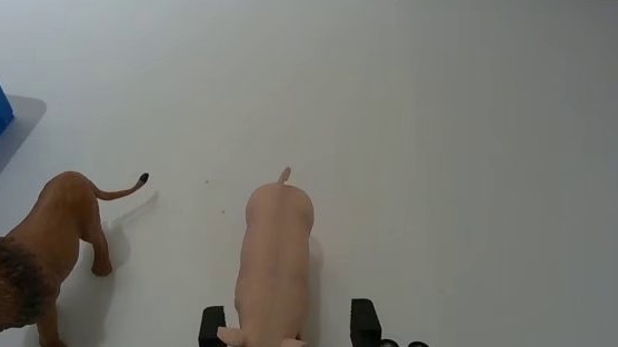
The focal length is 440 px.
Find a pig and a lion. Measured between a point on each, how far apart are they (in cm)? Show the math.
Pig: at (275, 261), depth ≈ 16.6 cm
Lion: at (18, 261), depth ≈ 14.7 cm
Gap across the image ≈ 8.7 cm
Depth gap = 16.6 − 14.7 = 1.9 cm
Total distance = √(gap across the image² + depth gap²) = √(8.7² + 1.9²) = 8.9 cm
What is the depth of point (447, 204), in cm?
24.6
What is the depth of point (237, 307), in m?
0.162
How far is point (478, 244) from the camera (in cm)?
22.8
